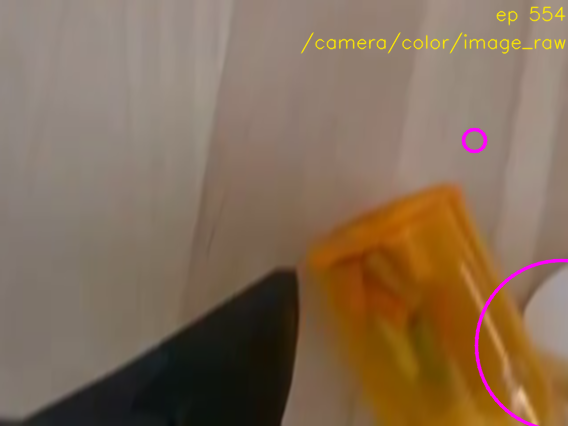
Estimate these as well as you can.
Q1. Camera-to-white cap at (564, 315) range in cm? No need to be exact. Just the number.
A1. 15

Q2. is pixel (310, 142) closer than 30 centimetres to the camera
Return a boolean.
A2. True

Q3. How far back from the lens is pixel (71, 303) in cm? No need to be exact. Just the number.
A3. 13

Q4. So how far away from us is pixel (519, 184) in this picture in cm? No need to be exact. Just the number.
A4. 15

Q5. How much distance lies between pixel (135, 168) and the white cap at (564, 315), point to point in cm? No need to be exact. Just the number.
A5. 12

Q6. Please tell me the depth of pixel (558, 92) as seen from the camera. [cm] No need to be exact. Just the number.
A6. 15

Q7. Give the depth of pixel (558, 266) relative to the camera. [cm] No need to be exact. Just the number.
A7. 15

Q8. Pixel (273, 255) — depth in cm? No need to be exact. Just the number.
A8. 14

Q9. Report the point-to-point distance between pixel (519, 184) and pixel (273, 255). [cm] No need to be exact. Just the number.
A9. 7

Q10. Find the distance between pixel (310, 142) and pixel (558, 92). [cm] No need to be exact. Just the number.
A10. 7

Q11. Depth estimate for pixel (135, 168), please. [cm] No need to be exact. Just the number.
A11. 13

